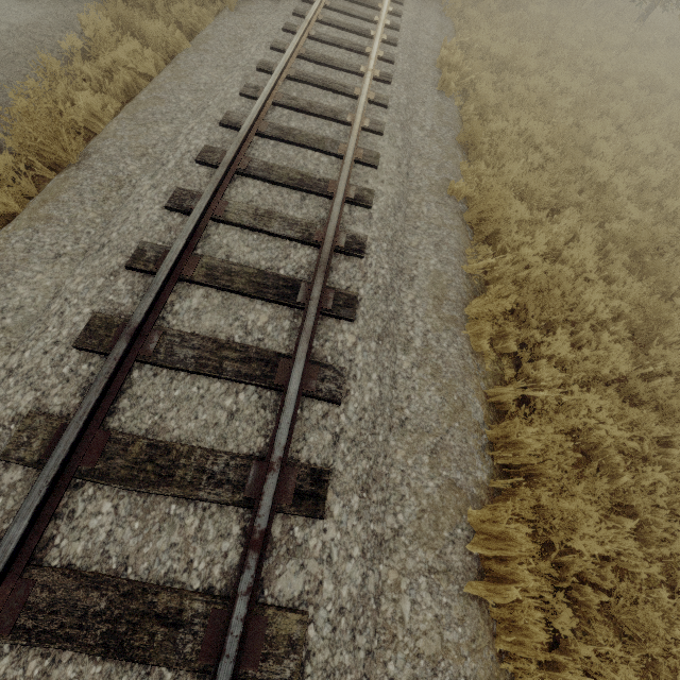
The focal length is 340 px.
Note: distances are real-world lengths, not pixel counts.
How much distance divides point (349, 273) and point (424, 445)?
2.16 meters

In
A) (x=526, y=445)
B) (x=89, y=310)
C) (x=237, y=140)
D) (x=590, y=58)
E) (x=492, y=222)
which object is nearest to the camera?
(x=89, y=310)

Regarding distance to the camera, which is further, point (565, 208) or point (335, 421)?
point (565, 208)

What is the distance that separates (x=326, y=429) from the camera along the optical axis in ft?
10.4

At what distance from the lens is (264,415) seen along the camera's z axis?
10.2 ft

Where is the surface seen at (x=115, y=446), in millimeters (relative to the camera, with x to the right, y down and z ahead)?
(-1797, 854, 2719)

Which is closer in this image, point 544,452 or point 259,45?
point 544,452

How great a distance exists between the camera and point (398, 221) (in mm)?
4988

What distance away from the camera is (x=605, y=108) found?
9438 mm

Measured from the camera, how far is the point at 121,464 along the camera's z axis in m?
2.67

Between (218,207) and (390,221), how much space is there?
2326 millimetres

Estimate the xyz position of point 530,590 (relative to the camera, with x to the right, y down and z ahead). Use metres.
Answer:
(1.61, 2.11, 2.87)

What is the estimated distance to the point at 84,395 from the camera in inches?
115

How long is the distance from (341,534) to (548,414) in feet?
9.82

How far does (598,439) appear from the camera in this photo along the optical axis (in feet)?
13.5

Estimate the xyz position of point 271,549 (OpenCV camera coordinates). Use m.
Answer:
(-0.53, 1.62, 2.62)

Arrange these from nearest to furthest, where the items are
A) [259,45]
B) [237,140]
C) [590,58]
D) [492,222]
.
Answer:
[237,140]
[492,222]
[259,45]
[590,58]

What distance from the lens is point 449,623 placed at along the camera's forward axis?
2.72 meters

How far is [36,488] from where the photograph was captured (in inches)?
92.4

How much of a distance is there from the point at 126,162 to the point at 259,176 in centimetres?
180

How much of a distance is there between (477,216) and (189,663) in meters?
6.14

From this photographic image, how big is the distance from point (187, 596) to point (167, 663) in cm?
34

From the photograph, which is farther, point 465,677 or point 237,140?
point 237,140
